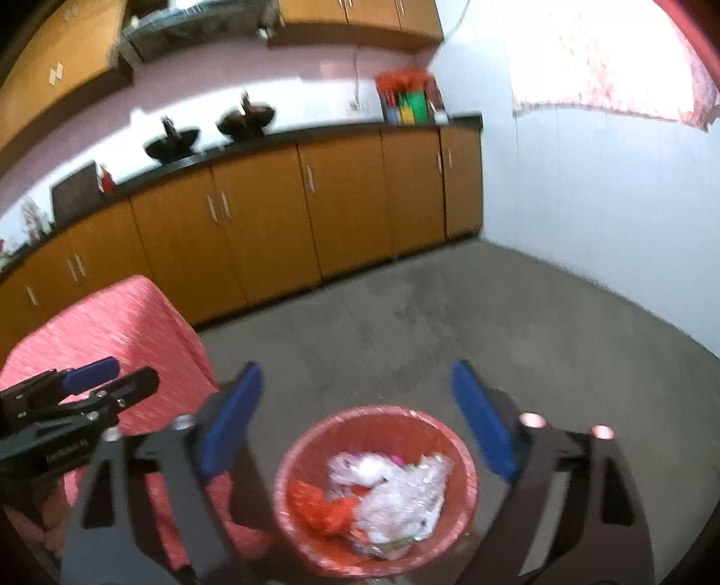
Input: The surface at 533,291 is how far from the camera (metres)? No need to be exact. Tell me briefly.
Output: Relative to the camera, the surface at 533,291 sits at a depth of 1.13 m.
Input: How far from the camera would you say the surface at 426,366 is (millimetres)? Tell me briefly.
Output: From where the picture was taken, the surface at 426,366 is about 864 mm away.
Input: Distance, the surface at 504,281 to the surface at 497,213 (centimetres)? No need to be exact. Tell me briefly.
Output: distance from the surface at 504,281 to the surface at 497,213 is roughly 60 cm
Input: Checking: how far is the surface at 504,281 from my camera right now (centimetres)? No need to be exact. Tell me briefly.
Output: The camera sees the surface at 504,281 at a depth of 125 cm.
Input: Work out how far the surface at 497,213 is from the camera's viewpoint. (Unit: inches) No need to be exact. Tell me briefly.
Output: The camera sees the surface at 497,213 at a depth of 62 in.
